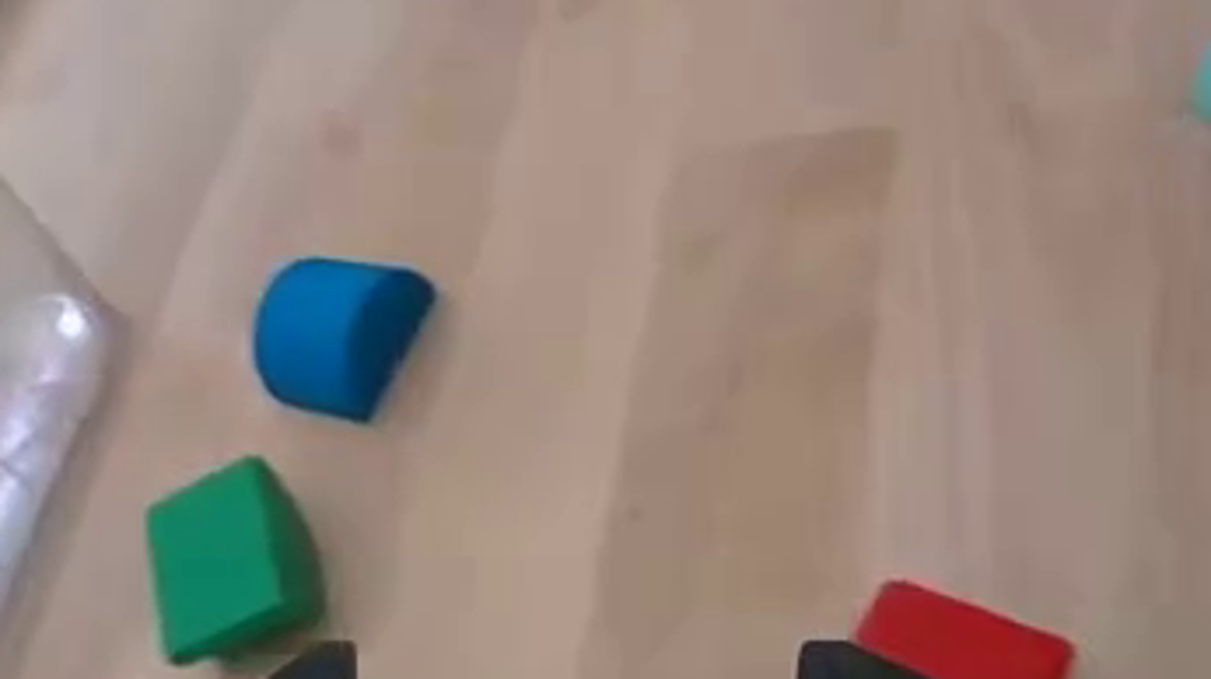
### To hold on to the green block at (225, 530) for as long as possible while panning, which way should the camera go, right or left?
left

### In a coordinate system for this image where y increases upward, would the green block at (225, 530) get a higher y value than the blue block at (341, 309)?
no

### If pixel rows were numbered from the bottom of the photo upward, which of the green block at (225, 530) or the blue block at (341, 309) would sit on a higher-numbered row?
the blue block

